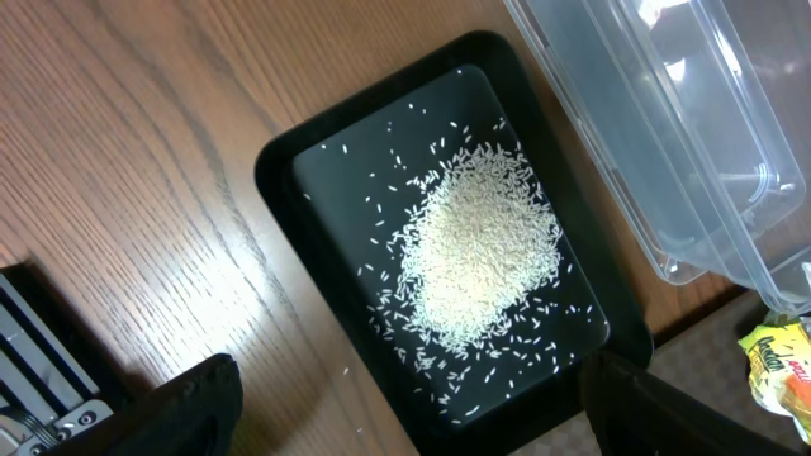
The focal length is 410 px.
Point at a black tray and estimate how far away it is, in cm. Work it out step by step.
Position in the image: (465, 84)
Edges: (369, 89), (553, 426)
Span in the image = sqrt((553 - 369)^2 + (426 - 89)^2) = 384 px
True span: about 29.0 cm
Depth = focal length * true span / span in the image = 410 * 29.0 / 384 = 31.0 cm
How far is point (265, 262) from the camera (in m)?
0.304
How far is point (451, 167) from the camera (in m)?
0.305
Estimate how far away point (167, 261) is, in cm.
29.8
